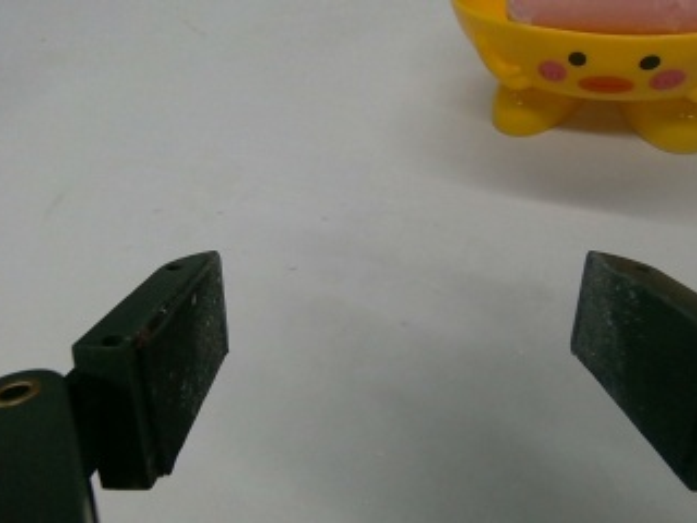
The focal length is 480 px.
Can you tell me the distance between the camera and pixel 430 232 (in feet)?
0.623

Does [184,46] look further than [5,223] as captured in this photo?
Yes

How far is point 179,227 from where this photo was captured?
22.9cm

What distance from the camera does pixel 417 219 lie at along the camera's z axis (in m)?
0.195

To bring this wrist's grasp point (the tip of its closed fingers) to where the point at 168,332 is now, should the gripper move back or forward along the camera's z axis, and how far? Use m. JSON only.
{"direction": "back", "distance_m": 0.038}

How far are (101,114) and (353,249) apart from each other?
210 millimetres

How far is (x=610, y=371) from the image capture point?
0.286 feet

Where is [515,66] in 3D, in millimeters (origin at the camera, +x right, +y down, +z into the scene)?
(61, -71, 171)

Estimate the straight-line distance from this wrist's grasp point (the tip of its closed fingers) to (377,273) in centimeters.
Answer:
7.4

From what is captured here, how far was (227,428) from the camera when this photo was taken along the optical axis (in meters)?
0.168

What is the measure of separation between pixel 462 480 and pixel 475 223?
94mm

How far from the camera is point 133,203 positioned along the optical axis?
246mm

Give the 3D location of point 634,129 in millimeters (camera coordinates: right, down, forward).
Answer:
(117, -54, 189)

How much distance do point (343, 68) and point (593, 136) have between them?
0.449ft

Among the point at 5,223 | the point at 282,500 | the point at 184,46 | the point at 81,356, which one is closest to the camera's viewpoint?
the point at 81,356

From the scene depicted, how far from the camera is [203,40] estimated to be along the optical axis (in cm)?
31.7

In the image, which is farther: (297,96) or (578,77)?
(297,96)

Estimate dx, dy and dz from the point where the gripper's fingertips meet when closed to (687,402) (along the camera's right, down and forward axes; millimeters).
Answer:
(39, 15, -43)

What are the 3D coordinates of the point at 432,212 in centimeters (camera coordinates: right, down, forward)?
(3.5, -2.0, 19.5)

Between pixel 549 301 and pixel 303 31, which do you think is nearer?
pixel 549 301

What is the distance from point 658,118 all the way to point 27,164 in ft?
1.102

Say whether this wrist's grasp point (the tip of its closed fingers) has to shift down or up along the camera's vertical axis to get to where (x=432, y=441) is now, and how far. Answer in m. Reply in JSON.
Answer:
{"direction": "down", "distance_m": 0.050}

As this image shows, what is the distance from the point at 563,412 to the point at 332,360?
0.255 feet

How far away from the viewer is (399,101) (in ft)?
0.775

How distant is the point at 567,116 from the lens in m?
0.202

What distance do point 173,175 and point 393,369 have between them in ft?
0.527

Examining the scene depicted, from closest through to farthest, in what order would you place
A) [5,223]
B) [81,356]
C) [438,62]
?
[81,356]
[438,62]
[5,223]
